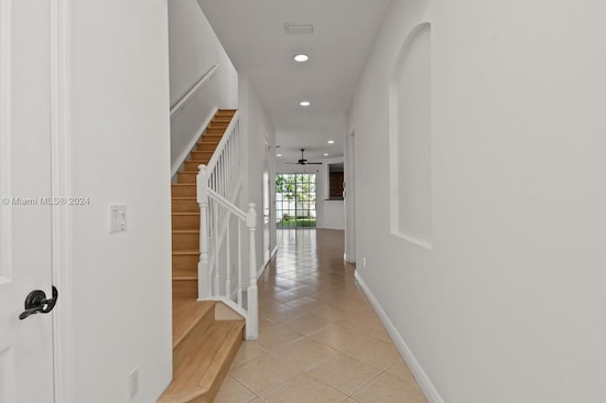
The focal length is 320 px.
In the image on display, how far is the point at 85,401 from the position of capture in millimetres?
1112

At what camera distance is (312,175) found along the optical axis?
1314 centimetres

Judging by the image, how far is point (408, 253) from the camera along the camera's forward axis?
7.45ft

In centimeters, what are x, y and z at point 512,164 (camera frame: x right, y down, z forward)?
(73, -13, 111)

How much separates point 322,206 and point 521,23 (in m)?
11.9

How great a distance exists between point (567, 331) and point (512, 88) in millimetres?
786

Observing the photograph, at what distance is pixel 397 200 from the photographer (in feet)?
8.90

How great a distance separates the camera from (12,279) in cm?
87

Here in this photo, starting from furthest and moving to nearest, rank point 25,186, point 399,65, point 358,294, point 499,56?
point 358,294, point 399,65, point 499,56, point 25,186

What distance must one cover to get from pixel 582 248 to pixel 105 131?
161 cm

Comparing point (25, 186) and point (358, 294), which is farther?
point (358, 294)

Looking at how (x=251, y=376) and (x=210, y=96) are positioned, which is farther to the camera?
(x=210, y=96)

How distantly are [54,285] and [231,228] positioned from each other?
107 inches

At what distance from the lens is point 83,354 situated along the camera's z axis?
3.62 ft

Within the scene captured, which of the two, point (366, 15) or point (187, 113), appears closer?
point (366, 15)

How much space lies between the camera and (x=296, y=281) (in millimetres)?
4617

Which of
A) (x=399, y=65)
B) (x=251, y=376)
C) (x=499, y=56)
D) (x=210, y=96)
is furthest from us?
(x=210, y=96)

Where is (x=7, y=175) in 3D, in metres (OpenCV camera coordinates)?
(-0.80, -0.07, 0.85)

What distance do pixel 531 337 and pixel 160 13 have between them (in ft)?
7.07

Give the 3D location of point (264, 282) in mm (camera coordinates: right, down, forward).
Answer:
(-544, 1156, 4504)

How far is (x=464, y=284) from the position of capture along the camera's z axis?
1.46 metres

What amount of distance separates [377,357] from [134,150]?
215 centimetres

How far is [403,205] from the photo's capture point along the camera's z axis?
255cm
